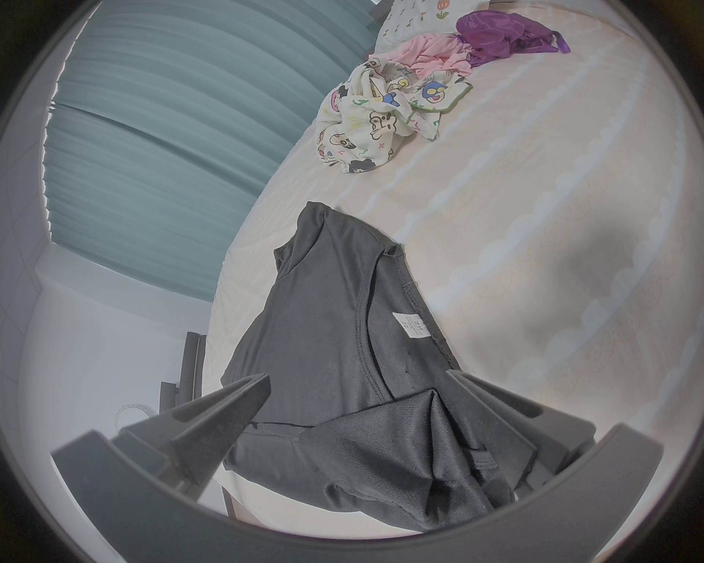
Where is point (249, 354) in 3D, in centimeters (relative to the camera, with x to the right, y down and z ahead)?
(-20.9, 14.9, 35.0)

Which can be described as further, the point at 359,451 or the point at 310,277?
the point at 310,277

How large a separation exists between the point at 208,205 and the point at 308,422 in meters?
1.784

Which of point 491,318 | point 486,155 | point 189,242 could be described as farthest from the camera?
point 189,242

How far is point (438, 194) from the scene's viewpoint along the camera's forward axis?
16.6 cm

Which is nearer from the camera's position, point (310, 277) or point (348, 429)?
point (348, 429)

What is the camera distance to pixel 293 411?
0.699 feet

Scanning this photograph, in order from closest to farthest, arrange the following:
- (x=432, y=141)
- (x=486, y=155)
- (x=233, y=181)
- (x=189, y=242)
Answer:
(x=486, y=155) → (x=432, y=141) → (x=233, y=181) → (x=189, y=242)

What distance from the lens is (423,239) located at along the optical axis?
16.4 cm

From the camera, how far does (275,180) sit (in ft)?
2.706

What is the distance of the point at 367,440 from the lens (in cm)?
12.4

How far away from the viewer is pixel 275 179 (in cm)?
85.2

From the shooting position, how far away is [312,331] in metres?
0.232

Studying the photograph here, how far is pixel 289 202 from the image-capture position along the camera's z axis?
1.633 ft

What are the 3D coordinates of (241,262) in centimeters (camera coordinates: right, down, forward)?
(-46.8, -8.4, 73.7)

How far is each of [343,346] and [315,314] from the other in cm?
6.7

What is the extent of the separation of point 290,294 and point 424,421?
0.253 m

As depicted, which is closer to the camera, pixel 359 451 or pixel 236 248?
pixel 359 451

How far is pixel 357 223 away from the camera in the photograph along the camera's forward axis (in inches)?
8.80

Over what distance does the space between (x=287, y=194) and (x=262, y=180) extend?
1032 millimetres

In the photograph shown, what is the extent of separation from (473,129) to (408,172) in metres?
0.092

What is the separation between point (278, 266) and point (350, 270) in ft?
0.667

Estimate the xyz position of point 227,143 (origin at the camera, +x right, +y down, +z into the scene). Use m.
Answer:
(-0.862, -0.965, 0.997)
